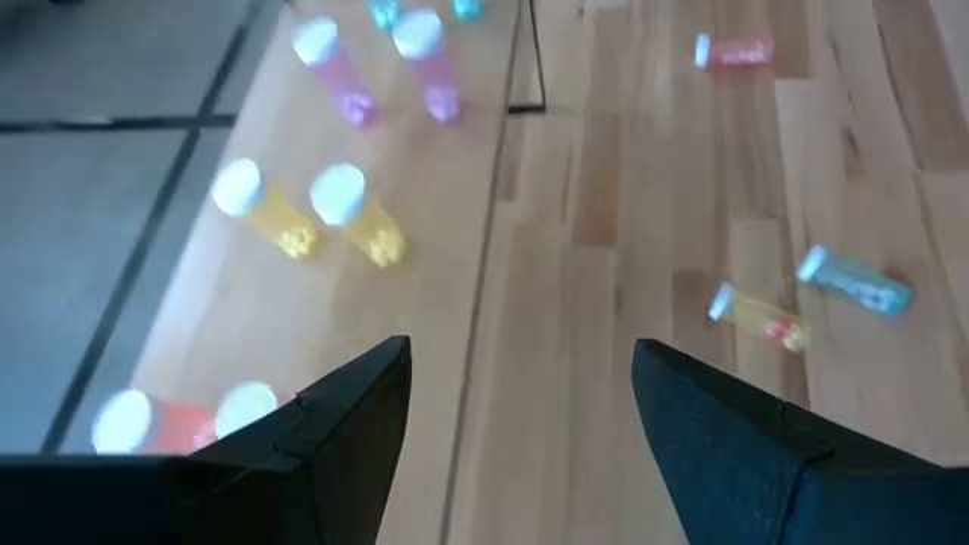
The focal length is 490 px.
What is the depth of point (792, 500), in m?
0.061
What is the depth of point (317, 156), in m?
0.317
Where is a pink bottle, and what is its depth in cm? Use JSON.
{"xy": [318, 46], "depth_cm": 27.4}
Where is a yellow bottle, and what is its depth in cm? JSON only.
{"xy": [250, 199], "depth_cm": 23.5}
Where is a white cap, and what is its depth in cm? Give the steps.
Position in the image: (338, 191)
Opposite edges: (338, 164), (338, 226)
Apparent size = 226 - 164 = 62 px
Real size ≈ 3.0 cm
Depth = focal length · real size / apparent size = 490 · 3.0 / 62 = 23.7 cm
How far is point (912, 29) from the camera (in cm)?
42.7
